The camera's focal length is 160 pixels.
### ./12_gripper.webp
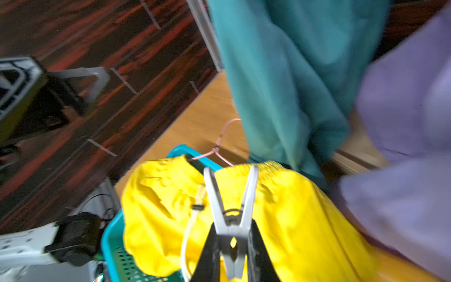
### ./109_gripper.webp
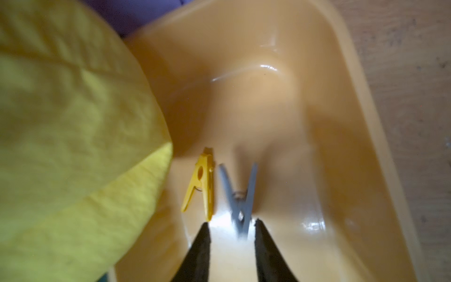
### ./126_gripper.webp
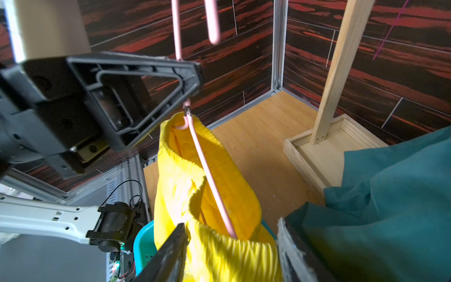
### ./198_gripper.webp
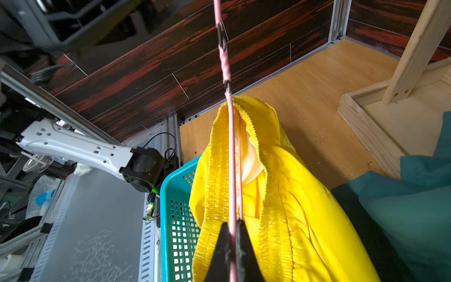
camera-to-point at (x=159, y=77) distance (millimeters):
571
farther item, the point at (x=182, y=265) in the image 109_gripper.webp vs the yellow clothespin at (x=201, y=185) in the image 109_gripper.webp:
yellow clothespin at (x=201, y=185) in the image 109_gripper.webp
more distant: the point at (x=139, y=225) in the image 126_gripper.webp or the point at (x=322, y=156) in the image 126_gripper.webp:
point at (x=322, y=156) in the image 126_gripper.webp
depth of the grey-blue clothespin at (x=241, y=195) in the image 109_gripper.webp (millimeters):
139
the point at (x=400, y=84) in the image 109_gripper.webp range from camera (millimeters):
124
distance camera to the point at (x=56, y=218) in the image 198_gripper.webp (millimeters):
578
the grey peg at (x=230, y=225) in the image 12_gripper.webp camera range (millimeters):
82
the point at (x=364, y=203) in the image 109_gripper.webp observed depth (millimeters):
90
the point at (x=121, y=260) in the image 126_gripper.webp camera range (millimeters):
417
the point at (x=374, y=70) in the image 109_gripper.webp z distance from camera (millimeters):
128
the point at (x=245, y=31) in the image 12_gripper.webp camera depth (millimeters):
115
